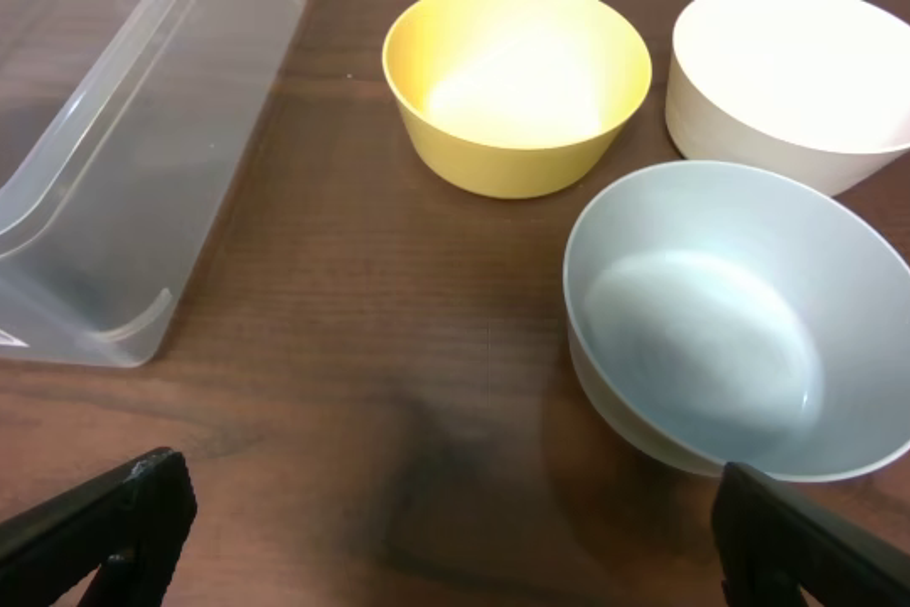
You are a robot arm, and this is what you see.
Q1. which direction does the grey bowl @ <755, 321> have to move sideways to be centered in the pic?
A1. left

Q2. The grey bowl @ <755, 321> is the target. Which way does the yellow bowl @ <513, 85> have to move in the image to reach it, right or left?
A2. right

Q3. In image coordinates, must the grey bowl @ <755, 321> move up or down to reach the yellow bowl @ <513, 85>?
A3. up

